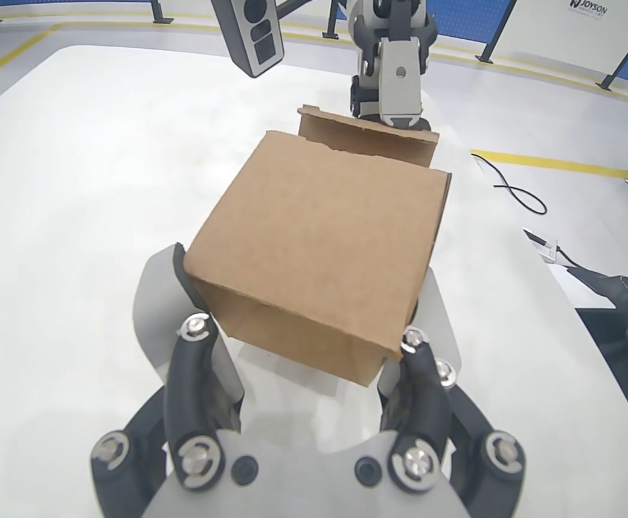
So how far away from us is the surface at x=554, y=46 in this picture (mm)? 2620 mm
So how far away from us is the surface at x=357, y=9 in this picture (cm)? 19.4 cm
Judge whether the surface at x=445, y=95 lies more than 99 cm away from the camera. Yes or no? Yes
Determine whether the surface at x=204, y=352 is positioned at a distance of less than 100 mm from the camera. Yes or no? Yes
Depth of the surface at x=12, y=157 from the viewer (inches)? 9.9 in
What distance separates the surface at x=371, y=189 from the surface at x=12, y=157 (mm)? 343 mm
